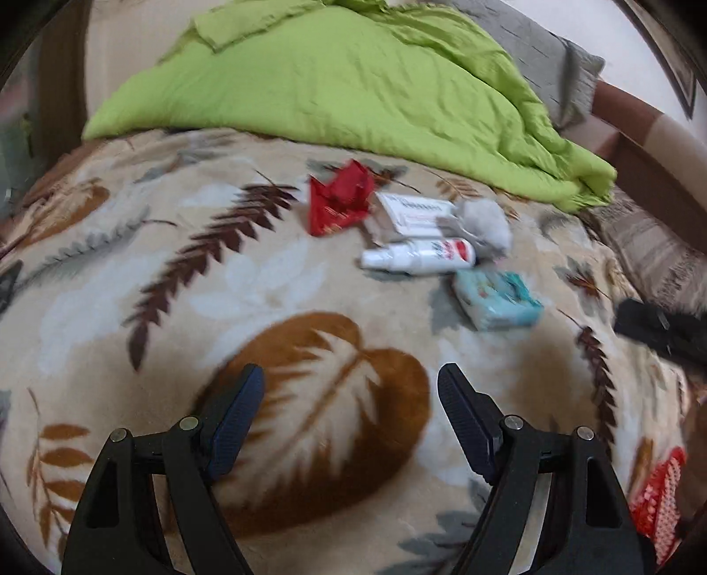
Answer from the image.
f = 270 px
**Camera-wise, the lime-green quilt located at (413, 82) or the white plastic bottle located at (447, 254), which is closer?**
the white plastic bottle

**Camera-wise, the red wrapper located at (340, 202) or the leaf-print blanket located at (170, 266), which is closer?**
the leaf-print blanket

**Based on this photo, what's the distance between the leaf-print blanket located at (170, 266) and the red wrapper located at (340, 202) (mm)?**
157 mm

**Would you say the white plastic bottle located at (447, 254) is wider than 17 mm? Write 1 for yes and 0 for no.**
1

